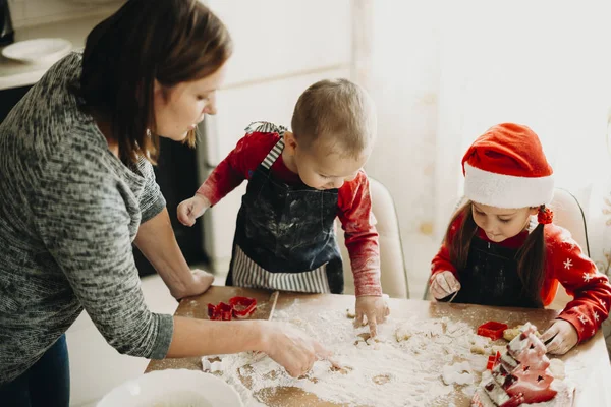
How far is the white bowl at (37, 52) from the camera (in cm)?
240.0
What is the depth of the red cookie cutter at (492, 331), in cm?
138.4
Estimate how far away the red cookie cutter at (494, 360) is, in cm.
129.1
